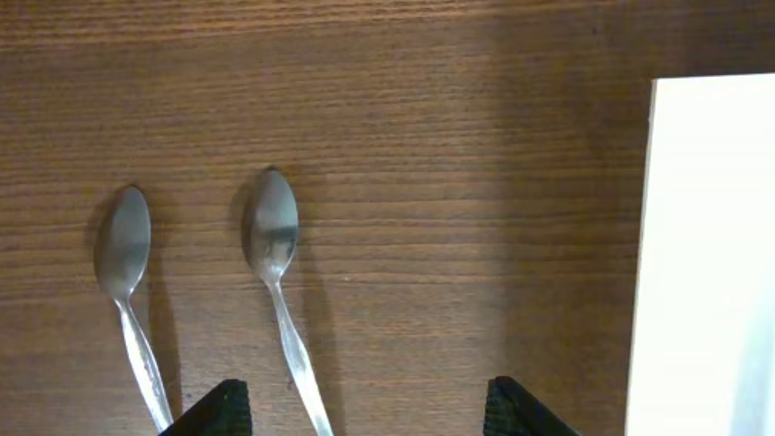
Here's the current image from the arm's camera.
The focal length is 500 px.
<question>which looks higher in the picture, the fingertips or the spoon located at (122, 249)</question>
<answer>The spoon located at (122, 249) is higher in the picture.</answer>
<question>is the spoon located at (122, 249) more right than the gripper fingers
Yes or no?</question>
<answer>no</answer>
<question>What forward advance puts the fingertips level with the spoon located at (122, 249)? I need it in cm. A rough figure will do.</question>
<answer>Still 11 centimeters.</answer>
